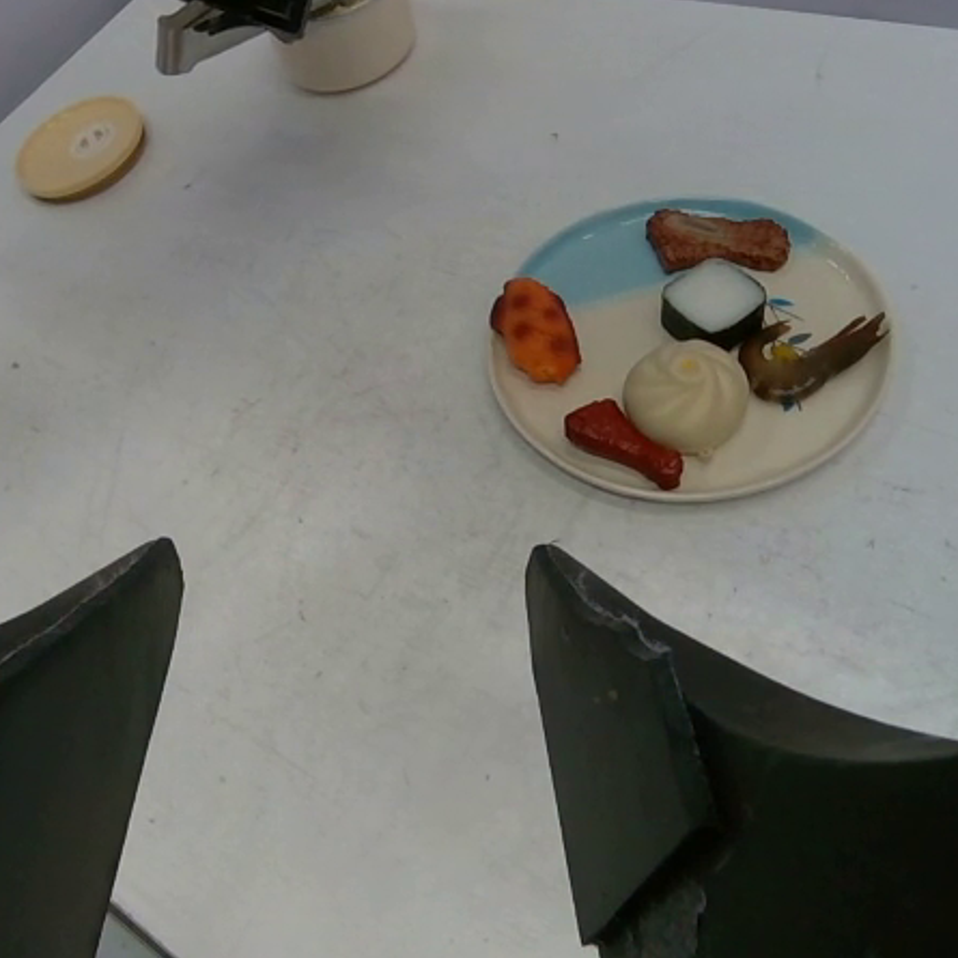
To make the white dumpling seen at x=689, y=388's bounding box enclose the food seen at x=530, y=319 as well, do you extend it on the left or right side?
Left.
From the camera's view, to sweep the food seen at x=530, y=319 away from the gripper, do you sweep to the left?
No.
